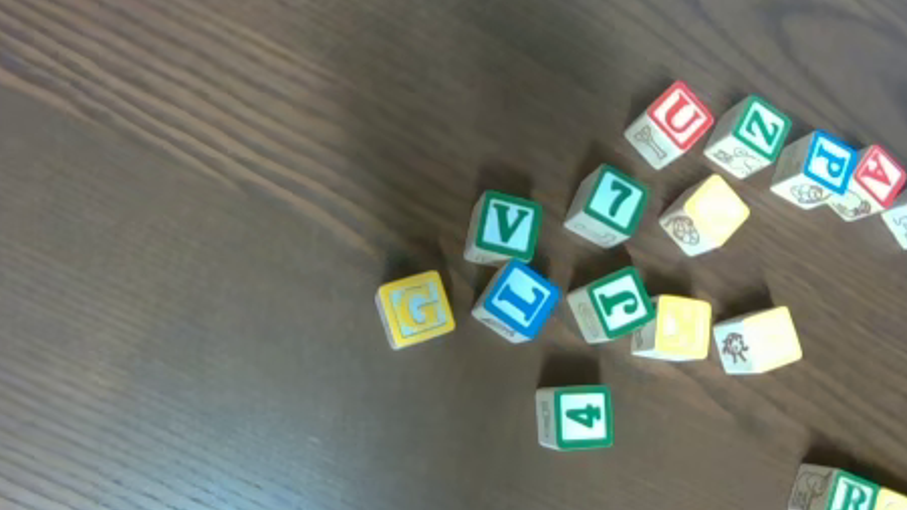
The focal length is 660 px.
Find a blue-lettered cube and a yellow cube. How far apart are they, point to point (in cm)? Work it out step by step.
Blue-lettered cube: at (514, 307), depth: about 32.2 cm
Yellow cube: at (412, 299), depth: about 31.1 cm
Offset in the image plane: about 4.9 cm
Depth offset = 32.2 - 31.1 = 1.1 cm
Straight-line distance = sqrt(offset in the image plane^2 + depth offset^2) = sqrt(4.9^2 + 1.1^2) = 5.0 cm
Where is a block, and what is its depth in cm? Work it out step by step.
Pixel: (708, 214)
Edges: (677, 244), (731, 190)
Apparent span = sqrt((731 - 677)^2 + (244 - 190)^2) = 76 px
Actual span: about 4.0 cm
Depth = focal length * actual span / apparent span = 660 * 4.0 / 76 = 34.7 cm
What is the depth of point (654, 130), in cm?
35.2
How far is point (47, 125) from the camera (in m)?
0.311
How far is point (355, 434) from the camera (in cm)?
33.0
